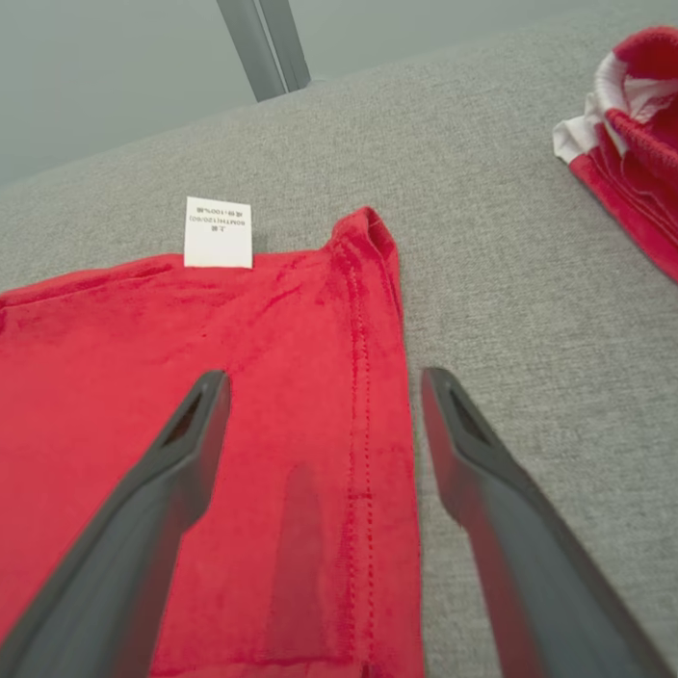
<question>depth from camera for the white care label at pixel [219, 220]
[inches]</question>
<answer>approximately 7in</answer>
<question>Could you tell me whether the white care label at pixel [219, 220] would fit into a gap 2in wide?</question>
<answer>yes</answer>
